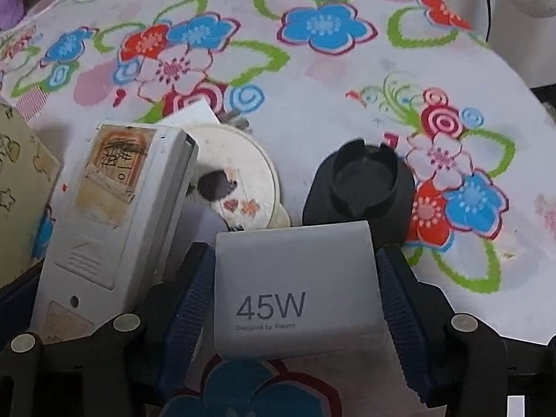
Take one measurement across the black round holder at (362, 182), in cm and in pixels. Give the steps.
Real size ≈ 5.4 cm
Opposite edges: (315, 174), (412, 207)
Apparent size = √((412 − 315)² + (207 − 174)²) = 102 px
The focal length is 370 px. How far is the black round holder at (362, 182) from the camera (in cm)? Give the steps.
Depth = focal length × real size ÷ apparent size = 370 × 5.4 ÷ 102 = 19.6 cm
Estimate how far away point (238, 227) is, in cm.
16.8
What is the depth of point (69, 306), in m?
0.101
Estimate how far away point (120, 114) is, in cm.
25.1
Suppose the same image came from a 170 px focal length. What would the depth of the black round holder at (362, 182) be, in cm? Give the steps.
Depth = focal length × real size ÷ apparent size = 170 × 5.4 ÷ 102 = 9.0 cm
